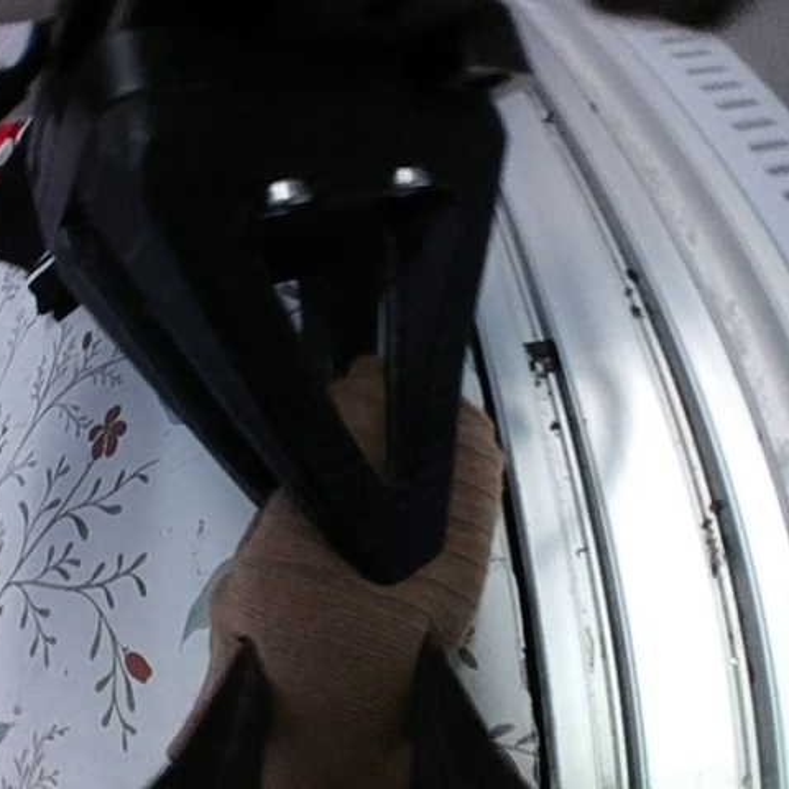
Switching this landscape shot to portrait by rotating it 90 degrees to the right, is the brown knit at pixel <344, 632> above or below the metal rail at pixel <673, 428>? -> above
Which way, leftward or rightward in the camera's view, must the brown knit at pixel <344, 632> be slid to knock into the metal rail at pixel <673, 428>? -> rightward
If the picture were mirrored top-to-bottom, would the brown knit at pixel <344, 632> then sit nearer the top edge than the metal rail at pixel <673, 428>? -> yes
